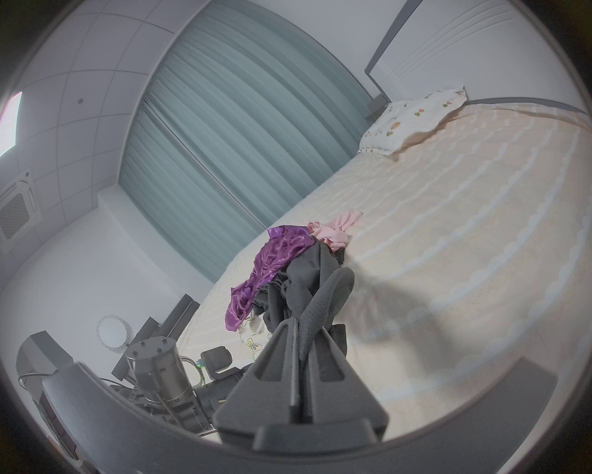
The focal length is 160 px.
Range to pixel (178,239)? 226.5 centimeters
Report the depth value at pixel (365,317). 20.3 centimeters
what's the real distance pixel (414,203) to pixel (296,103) 146.6 centimeters
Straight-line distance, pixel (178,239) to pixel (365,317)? 288.1 centimeters
